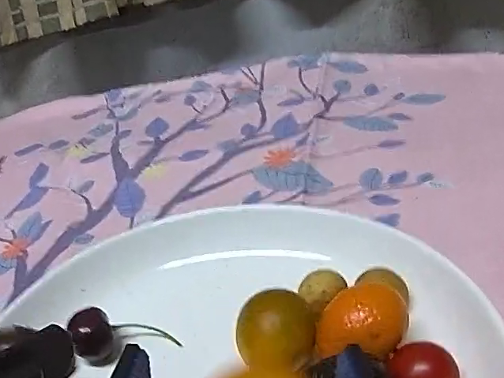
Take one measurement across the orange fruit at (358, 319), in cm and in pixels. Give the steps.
Physical span ~ 3.7 cm
Edge pixels: (319, 319), (408, 321)
Apparent span = sqrt((408 - 319)**2 + (321 - 319)**2) = 89 px
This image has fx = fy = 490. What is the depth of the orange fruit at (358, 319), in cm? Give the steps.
Distance from the camera = focal length * physical span / apparent span = 490 * 3.7 / 89 = 20.4 cm
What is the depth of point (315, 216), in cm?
27.7
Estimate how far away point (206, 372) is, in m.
0.231
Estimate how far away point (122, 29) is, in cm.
102.4
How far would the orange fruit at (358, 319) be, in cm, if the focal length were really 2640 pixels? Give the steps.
Distance from the camera = focal length * physical span / apparent span = 2640 * 3.7 / 89 = 109.8 cm
